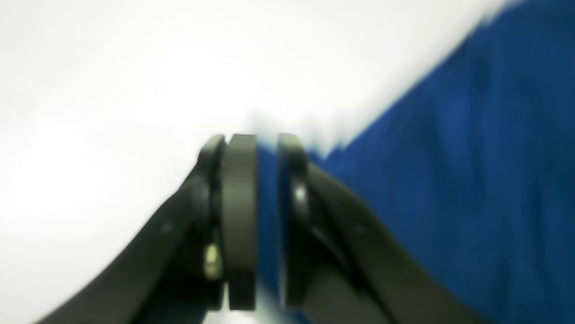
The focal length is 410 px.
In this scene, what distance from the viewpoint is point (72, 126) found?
0.173 meters

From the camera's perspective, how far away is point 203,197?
0.301 feet

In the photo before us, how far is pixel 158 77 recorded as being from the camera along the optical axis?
0.180 meters

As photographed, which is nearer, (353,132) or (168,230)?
(168,230)

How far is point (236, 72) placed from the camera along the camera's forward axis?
182 mm

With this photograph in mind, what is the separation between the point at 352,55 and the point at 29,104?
139 mm

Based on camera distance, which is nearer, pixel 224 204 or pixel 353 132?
pixel 224 204

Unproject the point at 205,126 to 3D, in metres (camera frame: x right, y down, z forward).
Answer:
(-0.035, -0.015, 0.176)

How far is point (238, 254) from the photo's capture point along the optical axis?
9.5 centimetres

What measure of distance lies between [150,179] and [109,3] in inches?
3.21

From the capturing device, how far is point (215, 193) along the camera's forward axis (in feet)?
0.317

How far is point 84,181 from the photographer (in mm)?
169

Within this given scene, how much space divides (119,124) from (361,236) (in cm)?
13.1

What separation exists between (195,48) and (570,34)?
17.0 cm

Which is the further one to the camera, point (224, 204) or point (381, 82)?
point (381, 82)

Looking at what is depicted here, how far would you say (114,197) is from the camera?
168mm

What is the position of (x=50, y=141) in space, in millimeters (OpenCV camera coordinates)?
(-98, -8, 171)
